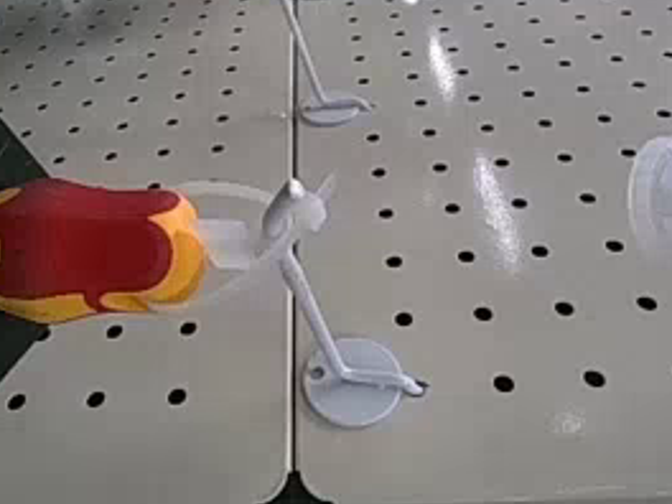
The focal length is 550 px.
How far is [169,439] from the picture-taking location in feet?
0.576

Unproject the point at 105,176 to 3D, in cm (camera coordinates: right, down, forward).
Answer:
(-11.8, -3.9, 27.3)

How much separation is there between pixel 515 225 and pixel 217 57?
0.747 feet

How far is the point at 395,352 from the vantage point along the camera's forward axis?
7.76 inches

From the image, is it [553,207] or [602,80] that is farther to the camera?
[602,80]

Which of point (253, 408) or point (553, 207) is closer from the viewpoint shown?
point (253, 408)

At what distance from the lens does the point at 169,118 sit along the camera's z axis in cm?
30.9

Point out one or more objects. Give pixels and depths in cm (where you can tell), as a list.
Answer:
- white hook (316,314)
- red-and-yellow handle (90,248)
- pegboard (225,441): 17.5 cm

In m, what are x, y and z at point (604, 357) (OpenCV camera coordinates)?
(0.089, 0.035, 0.192)

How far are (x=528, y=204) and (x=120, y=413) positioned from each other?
0.184 meters

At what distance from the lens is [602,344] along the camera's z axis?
196 millimetres

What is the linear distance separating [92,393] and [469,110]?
0.749ft

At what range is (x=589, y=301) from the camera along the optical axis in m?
0.208

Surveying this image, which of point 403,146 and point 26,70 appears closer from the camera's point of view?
point 403,146

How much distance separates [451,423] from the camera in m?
0.178

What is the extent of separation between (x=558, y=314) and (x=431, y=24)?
0.243 metres

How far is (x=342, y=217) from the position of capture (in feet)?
0.806

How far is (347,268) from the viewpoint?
22.5 centimetres
